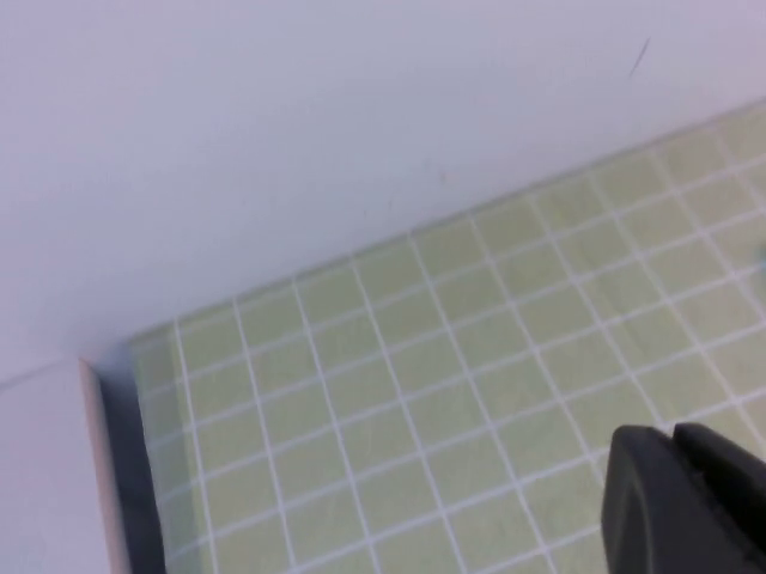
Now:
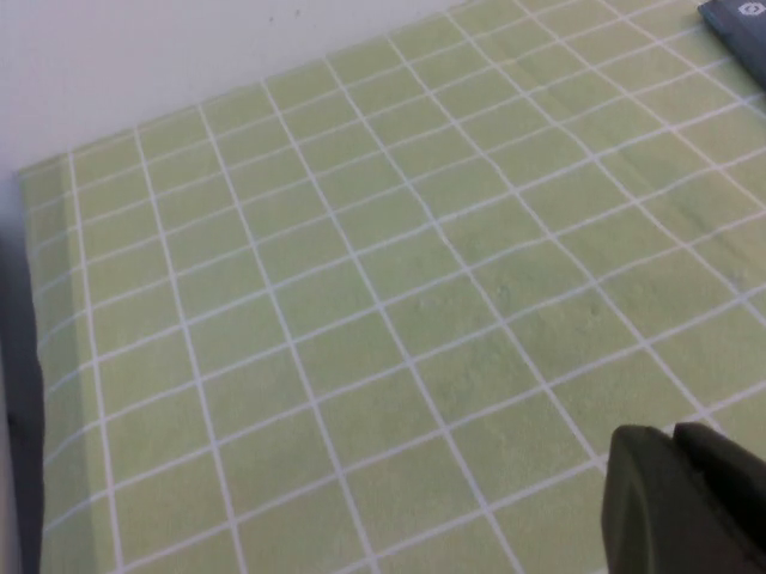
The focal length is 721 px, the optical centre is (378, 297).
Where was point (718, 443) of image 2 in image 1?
on the gripper
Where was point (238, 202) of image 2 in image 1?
[321, 373]
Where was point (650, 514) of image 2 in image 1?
on the gripper
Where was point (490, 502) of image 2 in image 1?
out of view
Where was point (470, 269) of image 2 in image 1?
[520, 487]
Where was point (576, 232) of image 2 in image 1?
hidden
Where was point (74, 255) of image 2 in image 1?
[180, 412]
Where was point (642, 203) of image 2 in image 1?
hidden
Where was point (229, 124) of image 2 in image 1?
[308, 275]
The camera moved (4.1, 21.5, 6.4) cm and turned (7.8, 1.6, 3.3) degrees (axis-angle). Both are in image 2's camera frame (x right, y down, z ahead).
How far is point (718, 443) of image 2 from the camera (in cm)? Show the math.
Match in image 1: it moves with the camera, so can't triangulate
Depth ≈ 10.3 cm
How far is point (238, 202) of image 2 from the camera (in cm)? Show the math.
Match in image 1: (321, 373)
Lens distortion: small
Without the rotation = (321, 373) rotated by (-7.8, -1.6, -3.3) degrees = (306, 478)
Disparity in y = 478 - 202 = 276 px
Pixels from centre = 478 - 297 = 181 px
Depth = (focal length * move down - pixels from centre * move ahead) / disparity = (721 * 21.5 - 181 * 6.4) / 276 = (15501.5 - 1158.4) / 276 = 14343.1 / 276 = 52.0 cm
